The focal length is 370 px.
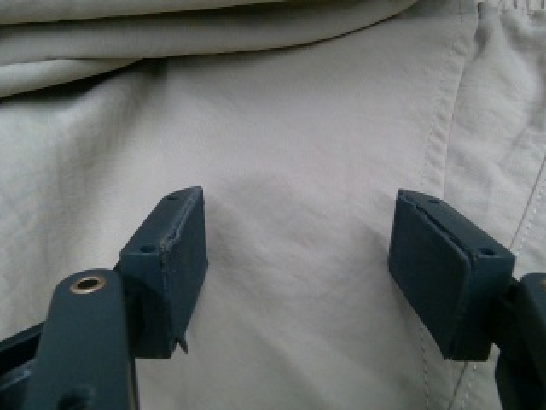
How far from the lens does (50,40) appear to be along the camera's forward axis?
0.414 ft

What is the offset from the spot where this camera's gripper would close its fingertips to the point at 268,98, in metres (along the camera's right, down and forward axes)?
(-0.009, -0.043, 0.015)

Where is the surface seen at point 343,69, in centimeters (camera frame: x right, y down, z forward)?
(2.5, -4.9, 13.4)

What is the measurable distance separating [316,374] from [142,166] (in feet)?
0.254

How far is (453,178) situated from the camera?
10.3 cm

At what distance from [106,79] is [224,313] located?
93 mm

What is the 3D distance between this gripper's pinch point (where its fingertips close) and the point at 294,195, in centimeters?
1.2

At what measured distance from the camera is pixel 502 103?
0.117 metres

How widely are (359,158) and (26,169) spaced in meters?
0.097

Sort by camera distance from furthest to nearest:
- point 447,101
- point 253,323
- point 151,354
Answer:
point 447,101 > point 253,323 > point 151,354

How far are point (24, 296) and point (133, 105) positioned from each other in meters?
0.068

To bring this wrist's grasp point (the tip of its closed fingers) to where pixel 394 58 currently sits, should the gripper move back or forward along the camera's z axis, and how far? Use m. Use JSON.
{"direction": "forward", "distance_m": 0.021}

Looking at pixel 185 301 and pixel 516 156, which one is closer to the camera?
pixel 185 301

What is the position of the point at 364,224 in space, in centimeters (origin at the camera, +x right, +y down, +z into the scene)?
(2.4, 0.5, 10.0)

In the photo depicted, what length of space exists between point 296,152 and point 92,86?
0.077 m

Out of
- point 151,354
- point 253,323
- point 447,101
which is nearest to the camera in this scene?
point 151,354

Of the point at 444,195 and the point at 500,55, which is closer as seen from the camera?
the point at 444,195

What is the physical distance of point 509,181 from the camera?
99 mm

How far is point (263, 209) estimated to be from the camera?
10.3 cm

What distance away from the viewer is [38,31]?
12.8 cm

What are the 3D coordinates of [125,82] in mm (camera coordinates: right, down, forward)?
(-52, -43, 130)

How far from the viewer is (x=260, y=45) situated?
139 millimetres

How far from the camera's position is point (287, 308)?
94mm

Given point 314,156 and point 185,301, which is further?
point 314,156

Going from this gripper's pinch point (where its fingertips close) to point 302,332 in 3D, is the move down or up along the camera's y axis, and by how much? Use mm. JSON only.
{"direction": "down", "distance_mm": 25}

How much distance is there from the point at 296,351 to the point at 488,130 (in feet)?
0.276

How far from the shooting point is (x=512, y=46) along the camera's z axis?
135 mm
